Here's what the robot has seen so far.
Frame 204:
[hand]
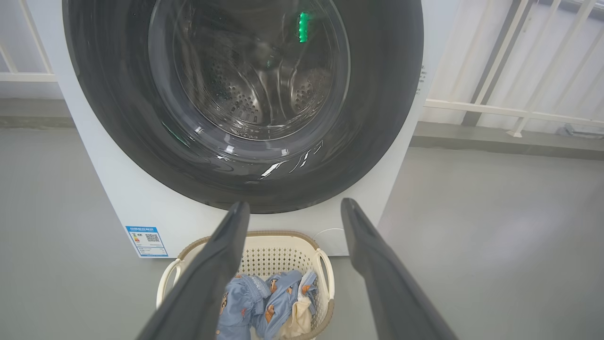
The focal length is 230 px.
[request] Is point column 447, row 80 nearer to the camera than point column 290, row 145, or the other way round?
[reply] point column 290, row 145
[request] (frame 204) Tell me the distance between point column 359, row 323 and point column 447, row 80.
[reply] 50.4 inches
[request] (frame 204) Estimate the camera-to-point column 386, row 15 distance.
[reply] 11.2 inches
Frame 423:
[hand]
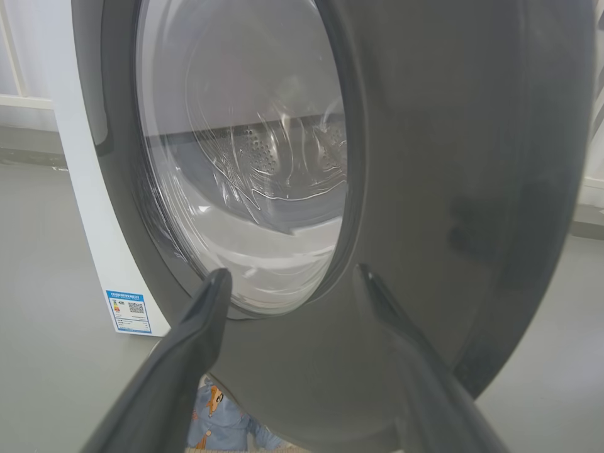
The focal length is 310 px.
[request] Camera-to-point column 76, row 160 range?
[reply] 16.4 inches
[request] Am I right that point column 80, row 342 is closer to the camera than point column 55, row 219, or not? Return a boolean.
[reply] true
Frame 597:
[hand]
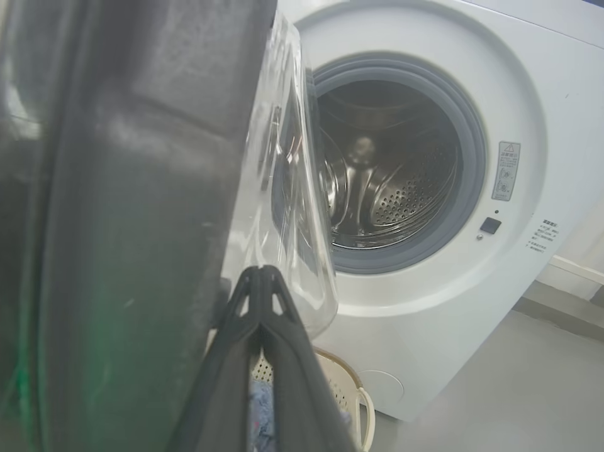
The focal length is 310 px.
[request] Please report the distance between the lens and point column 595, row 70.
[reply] 14.5 inches
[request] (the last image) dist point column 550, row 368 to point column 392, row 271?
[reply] 33.4 inches
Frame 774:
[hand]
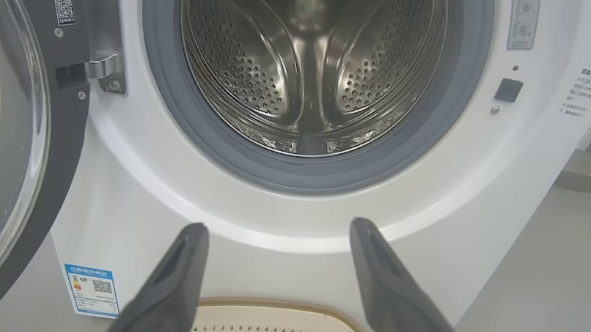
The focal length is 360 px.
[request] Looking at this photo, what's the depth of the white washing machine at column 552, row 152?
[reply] 15.0 inches
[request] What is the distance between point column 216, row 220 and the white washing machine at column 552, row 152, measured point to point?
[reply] 14.9 inches
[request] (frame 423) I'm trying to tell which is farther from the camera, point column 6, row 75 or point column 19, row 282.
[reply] point column 6, row 75
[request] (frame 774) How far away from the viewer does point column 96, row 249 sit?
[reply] 18.0 inches
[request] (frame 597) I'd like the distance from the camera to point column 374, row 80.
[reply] 16.3 inches
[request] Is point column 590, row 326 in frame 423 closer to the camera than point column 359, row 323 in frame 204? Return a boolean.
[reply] false
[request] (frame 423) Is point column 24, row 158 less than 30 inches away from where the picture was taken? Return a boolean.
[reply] false
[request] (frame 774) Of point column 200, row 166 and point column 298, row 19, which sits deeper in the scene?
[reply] point column 298, row 19
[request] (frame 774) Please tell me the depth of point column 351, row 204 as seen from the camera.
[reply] 17.3 inches
